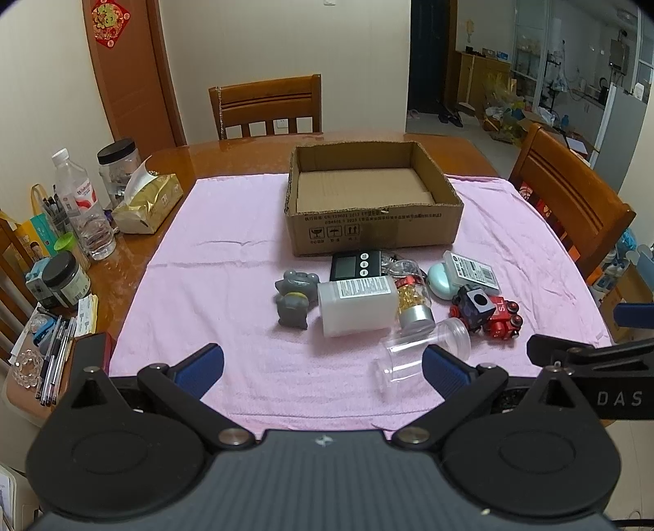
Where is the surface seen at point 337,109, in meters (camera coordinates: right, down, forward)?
(0.100, -1.242, 2.050)

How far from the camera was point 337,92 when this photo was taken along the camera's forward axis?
1.951m

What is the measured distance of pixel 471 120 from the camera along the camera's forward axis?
10.233ft

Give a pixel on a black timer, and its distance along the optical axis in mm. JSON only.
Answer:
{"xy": [357, 264], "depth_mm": 409}

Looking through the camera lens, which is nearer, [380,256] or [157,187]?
[380,256]

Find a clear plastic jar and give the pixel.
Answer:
[407,356]

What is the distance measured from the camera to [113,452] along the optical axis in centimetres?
4.4

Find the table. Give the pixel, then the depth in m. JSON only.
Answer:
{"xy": [245, 153], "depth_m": 0.718}

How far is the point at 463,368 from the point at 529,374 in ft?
0.941

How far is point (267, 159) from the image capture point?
0.681m

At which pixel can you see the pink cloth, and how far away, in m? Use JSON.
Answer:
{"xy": [229, 253], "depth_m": 0.456}

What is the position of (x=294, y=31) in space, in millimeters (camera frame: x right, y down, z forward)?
(-197, -1665, 1590)

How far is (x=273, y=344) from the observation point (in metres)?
0.346

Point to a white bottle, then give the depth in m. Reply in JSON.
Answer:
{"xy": [357, 304], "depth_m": 0.316}

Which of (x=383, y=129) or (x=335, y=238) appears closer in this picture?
(x=335, y=238)

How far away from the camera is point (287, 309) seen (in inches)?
13.49

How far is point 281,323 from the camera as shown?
363 mm

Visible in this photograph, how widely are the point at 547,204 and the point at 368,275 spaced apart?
0.545 meters

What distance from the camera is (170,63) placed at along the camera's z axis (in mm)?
1665

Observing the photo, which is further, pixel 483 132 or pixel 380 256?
pixel 483 132

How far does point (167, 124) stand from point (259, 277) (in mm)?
2187

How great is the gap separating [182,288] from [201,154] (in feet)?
1.643
